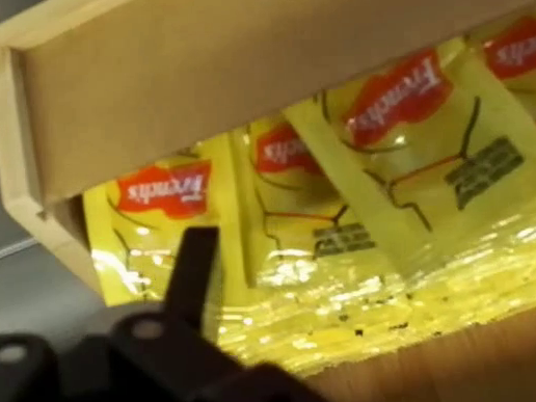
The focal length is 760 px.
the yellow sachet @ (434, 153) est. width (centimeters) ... 4.2
